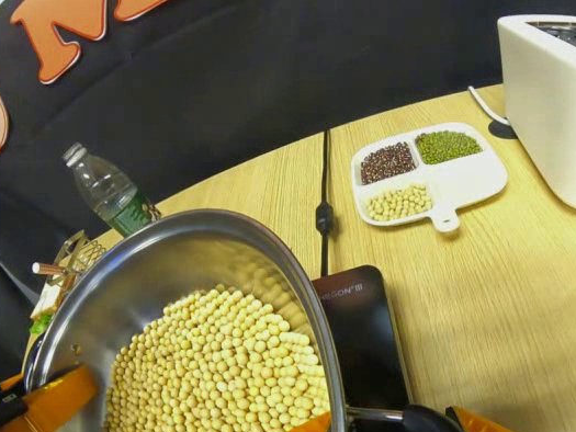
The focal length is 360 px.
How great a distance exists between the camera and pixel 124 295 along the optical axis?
0.816ft

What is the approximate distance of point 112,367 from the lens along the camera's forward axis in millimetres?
244

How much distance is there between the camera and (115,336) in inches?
9.88

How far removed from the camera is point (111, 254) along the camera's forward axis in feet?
0.793

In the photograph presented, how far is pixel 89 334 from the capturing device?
0.242 m

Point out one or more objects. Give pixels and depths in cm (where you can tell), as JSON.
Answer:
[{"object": "black induction cooktop", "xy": [368, 342]}, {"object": "pot", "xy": [168, 260], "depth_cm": 23.7}, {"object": "cable", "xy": [324, 189]}]
